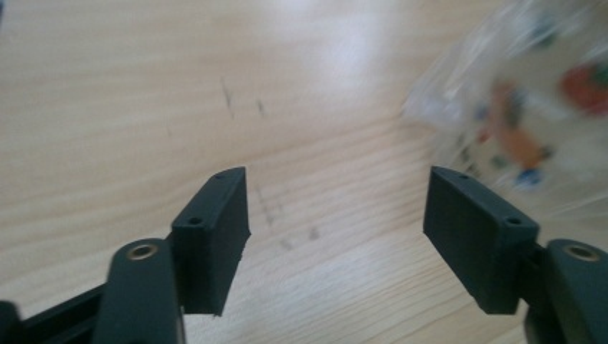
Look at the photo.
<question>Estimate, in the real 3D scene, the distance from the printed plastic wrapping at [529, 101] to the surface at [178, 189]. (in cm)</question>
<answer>18.5 centimeters</answer>
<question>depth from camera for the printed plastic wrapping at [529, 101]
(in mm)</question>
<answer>137 millimeters</answer>
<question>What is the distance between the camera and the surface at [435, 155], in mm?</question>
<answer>216 millimeters</answer>
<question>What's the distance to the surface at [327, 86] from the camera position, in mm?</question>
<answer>246 millimeters</answer>
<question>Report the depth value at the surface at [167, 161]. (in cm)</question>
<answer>19.4 centimeters</answer>
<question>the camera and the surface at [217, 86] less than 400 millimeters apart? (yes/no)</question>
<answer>Yes</answer>
